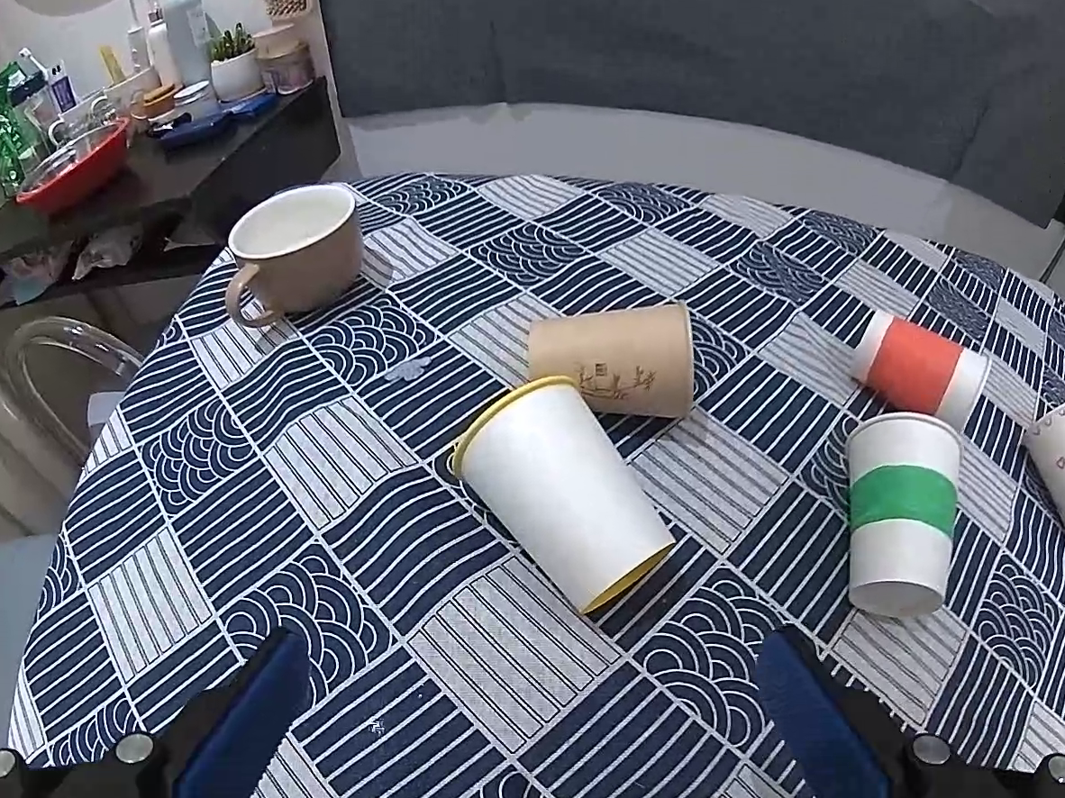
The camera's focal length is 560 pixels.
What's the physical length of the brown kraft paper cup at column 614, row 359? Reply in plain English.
About 8.6 cm, I think.

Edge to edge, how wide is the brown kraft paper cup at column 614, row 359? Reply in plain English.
5.5 cm or so.

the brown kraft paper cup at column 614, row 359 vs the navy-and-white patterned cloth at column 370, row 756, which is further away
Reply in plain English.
The brown kraft paper cup lies farther out.

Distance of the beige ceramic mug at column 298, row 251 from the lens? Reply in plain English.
About 32.1 cm.

